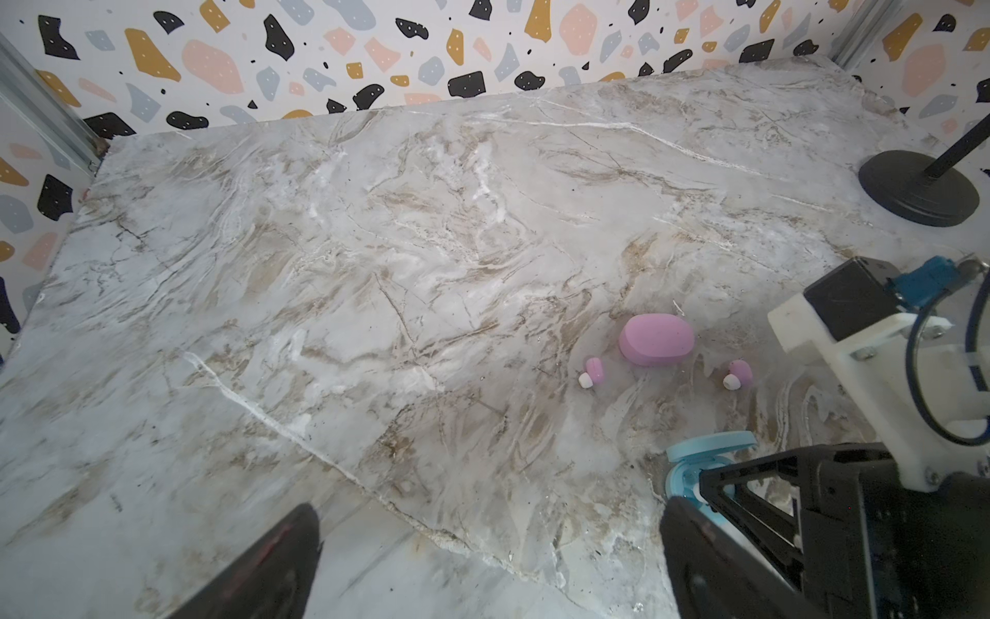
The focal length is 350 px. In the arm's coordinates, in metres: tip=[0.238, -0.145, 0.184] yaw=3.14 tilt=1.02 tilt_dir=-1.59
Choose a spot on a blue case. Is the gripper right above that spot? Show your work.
Blue case: at (707, 448)
Spot straight below the gripper: (479, 545)
Gap right in the image ≈ 0.154 m
Gap up in the image ≈ 0.050 m
Image right, in the arm's axes = (cos(yaw), sin(yaw)) = (cos(3.14), sin(3.14)) = (-1.000, 0.002)
Image up, in the arm's axes = (-sin(yaw), cos(yaw)) = (-0.002, -1.000)
Move = gap right · image right + gap up · image up = 0.154 · (-1.000, 0.002) + 0.050 · (-0.002, -1.000) = (-0.154, -0.050) m
New position = tip + move = (0.238, -0.145) + (-0.154, -0.050) = (0.084, -0.195) m
Distance to move = √((-0.154)² + (-0.050)²) = 0.162 m
Lined up (within 0.02 m)? 0.162 ≥ 0.02, so no
